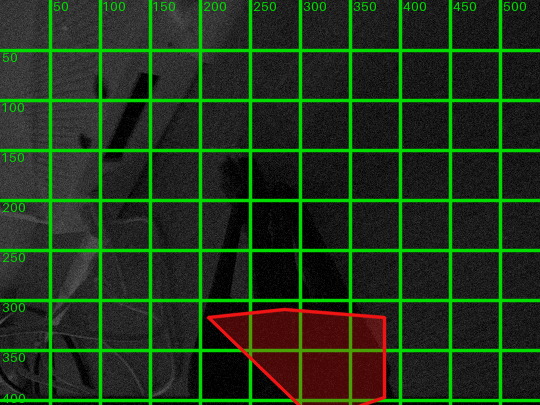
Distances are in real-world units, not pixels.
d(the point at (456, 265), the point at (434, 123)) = 4 centimetres.
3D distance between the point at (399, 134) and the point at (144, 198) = 14 centimetres.
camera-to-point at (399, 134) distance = 10 centimetres.
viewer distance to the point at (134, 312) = 22 centimetres.
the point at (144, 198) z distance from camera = 20 centimetres.
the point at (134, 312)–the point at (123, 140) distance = 11 centimetres.
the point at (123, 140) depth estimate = 17 centimetres.
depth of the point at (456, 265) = 10 centimetres.
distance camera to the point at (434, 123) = 9 centimetres.
